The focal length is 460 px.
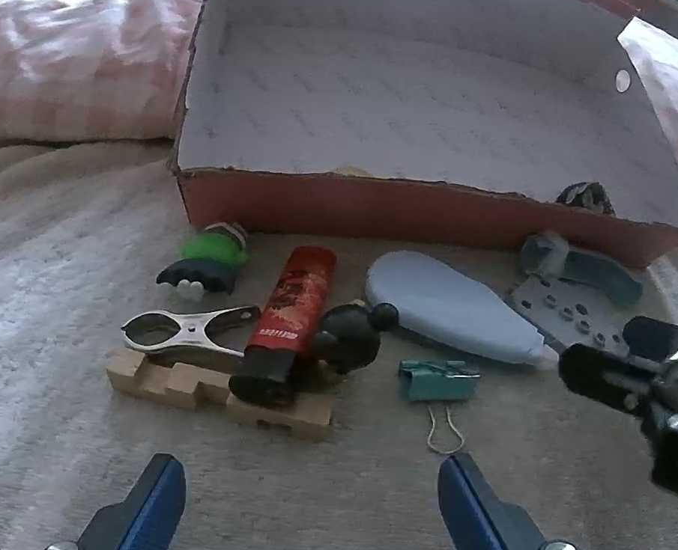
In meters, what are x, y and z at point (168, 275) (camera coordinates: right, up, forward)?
(-0.064, 0.001, 0.165)

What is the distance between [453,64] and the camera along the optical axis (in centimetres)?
28.6

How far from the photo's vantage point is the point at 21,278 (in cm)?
17.5

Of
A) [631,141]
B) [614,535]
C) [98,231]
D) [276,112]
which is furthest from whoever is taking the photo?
[631,141]

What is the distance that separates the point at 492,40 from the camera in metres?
0.287

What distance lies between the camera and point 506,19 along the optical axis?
26.7cm

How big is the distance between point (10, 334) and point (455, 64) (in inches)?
11.91

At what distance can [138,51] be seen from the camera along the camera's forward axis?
0.791 ft

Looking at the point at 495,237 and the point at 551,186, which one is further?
the point at 551,186

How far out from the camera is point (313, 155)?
0.767 ft

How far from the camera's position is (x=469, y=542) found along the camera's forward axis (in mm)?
85

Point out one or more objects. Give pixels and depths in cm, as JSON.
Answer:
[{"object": "black toy", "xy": [348, 337], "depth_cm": 13.7}, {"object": "green toy", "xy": [210, 258], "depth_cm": 17.4}, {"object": "metal clamp", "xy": [187, 333], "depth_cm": 15.2}, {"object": "white towel-like blanket", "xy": [0, 363], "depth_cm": 14.2}, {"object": "red cardboard box", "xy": [419, 213], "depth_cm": 19.6}, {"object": "red tube", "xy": [292, 318], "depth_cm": 15.3}]

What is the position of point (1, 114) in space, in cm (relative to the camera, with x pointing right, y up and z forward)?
(-20.8, 11.2, 22.1)

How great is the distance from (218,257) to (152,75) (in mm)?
147

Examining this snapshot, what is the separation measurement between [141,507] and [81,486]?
2.18 inches

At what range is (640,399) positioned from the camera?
124mm

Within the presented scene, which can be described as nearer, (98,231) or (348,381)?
(348,381)

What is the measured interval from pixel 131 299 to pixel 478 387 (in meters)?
0.142
